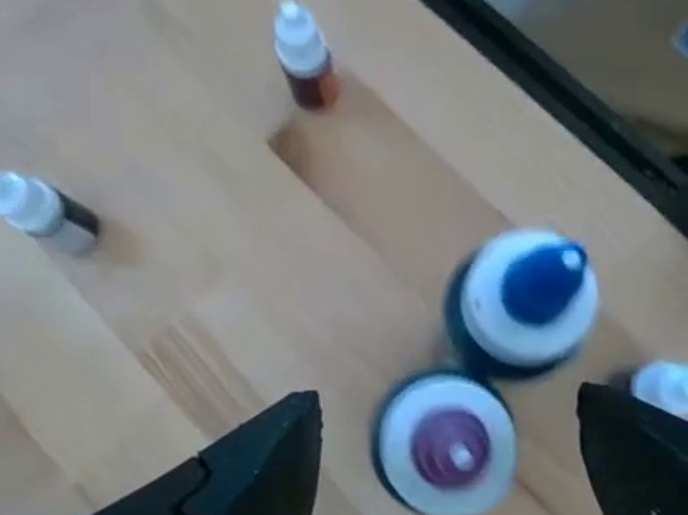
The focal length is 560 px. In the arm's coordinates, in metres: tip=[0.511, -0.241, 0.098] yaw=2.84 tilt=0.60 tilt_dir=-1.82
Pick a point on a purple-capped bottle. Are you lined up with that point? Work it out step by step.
Purple-capped bottle: pixel (444, 444)
Going straight down, the gripper lands at: (446, 402)
Gap right in the picture ~ -0.001 m
Gap up in the picture ~ -0.009 m
Picture right, in the arm's axes = (cos(yaw), sin(yaw)) = (cos(2.84), sin(2.84)) = (-0.955, 0.297)
Picture up, in the arm's axes = (-sin(yaw), cos(yaw)) = (-0.297, -0.955)
Move = gap right * picture right + gap up * picture up = -0.001 * (-0.955, 0.297) + (-0.009) * (-0.297, -0.955) = (0.004, 0.008) m
Goal = tip + move = (0.511, -0.241) + (0.004, 0.008) = (0.515, -0.233) m
Distance to move = sqrt(0.004**2 + 0.008**2) = 0.009 m
Lined up (within 0.02 m)? 0.009 < 0.02, so yes
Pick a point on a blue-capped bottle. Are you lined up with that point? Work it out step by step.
Blue-capped bottle: pixel (526, 299)
Going straight down, the gripper lands at: (446, 402)
Gap right in the picture ~ 0.013 m
Gap up in the picture ~ 0.015 m
Picture right, in the arm's axes = (cos(yaw), sin(yaw)) = (cos(2.84), sin(2.84)) = (-0.955, 0.297)
Picture up, in the arm's axes = (-sin(yaw), cos(yaw)) = (-0.297, -0.955)
Move = gap right * picture right + gap up * picture up = 0.013 * (-0.955, 0.297) + 0.015 * (-0.297, -0.955) = (-0.017, -0.010) m
Goal = tip + move = (0.511, -0.241) + (-0.017, -0.010) = (0.494, -0.251) m
Distance to move = sqrt((-0.017)**2 + (-0.010)**2) = 0.01972 m
Lined up (within 0.02 m)? 0.01972 < 0.02, so yes
